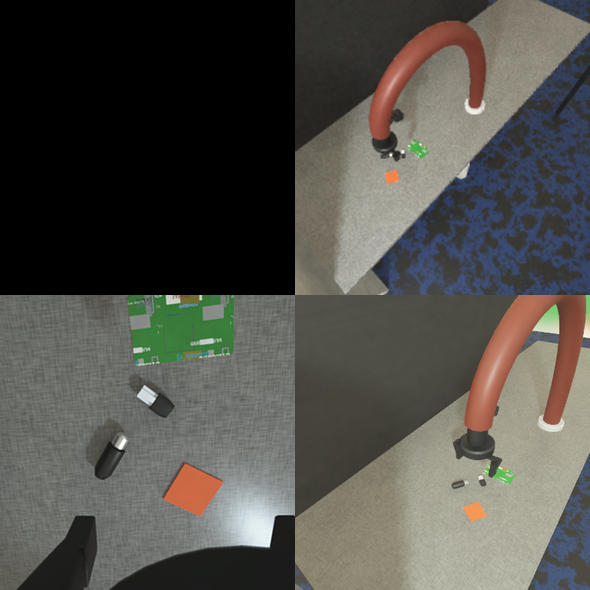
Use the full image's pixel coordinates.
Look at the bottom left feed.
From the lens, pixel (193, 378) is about 209 mm away.
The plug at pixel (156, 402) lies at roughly 201 mm from the camera.
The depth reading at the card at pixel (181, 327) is 195 mm.
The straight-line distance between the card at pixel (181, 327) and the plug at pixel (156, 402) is 65 mm.
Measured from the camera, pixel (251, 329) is 199 mm away.
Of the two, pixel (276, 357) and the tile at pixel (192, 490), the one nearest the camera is pixel (276, 357).
